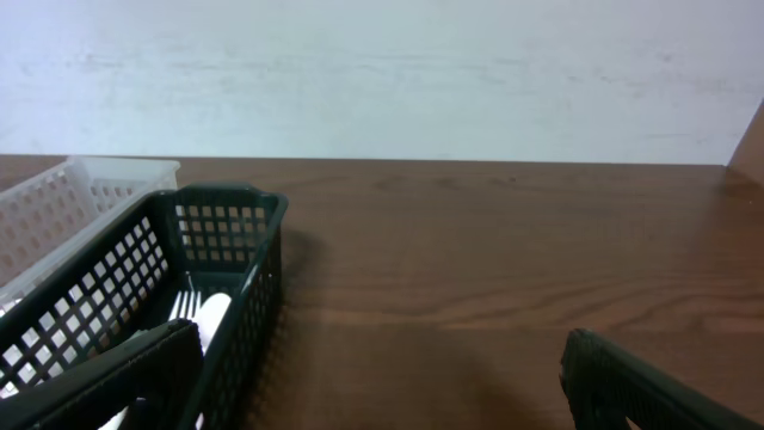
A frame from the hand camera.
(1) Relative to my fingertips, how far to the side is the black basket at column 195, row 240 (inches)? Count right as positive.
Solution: -6.7
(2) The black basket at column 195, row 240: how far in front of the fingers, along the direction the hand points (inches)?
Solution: 9.3
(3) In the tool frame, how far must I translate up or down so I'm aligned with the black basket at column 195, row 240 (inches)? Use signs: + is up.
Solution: -3.8
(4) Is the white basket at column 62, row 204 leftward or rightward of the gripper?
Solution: left
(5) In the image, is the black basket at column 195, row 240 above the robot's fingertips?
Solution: yes
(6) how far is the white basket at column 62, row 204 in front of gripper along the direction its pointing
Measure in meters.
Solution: 0.257
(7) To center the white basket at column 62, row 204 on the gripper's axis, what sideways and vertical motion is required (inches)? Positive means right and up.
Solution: [-11.8, -2.8]
